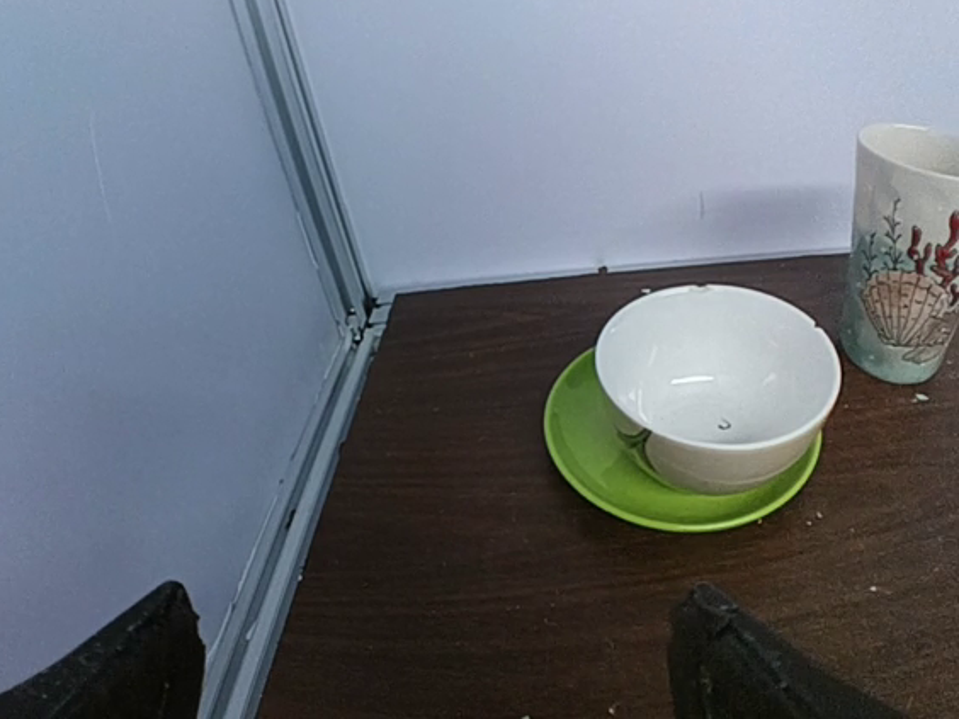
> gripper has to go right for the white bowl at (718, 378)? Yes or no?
Yes
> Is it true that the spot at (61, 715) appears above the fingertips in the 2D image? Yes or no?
No
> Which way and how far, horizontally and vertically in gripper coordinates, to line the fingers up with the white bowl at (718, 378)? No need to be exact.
0.15 metres to the right, 0.05 metres down
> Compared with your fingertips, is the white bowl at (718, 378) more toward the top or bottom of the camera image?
Top
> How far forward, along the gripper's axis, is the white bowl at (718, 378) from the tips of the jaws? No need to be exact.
0.18 metres
